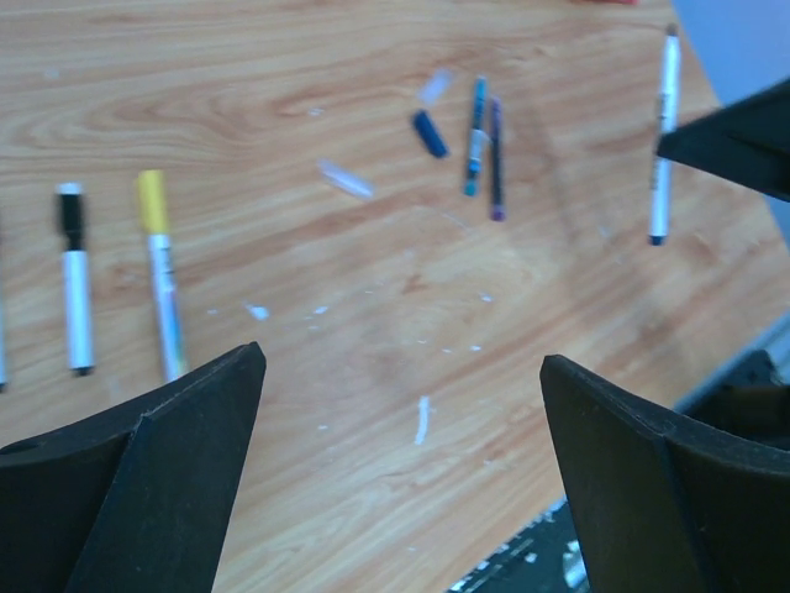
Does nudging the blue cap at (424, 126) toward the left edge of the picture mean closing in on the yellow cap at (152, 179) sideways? Yes.
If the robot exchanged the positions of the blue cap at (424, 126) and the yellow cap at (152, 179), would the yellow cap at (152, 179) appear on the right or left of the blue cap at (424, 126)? Right.
